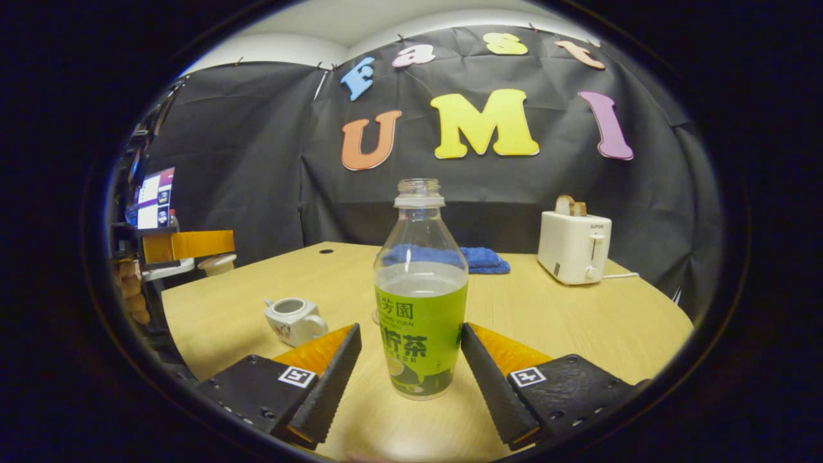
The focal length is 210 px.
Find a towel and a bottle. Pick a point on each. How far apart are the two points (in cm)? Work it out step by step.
Towel: pixel (484, 261), depth ≈ 49.6 cm
Bottle: pixel (421, 267), depth ≈ 12.2 cm
Difference in the image plane ≈ 18.2 cm
Depth difference = 49.6 − 12.2 = 37.4 cm
Straight-line distance = √(difference in the image plane² + depth difference²) = √(18.2² + 37.4²) = 41.6 cm
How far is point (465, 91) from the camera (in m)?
0.58
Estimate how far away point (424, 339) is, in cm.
11.7
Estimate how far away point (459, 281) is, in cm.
12.3
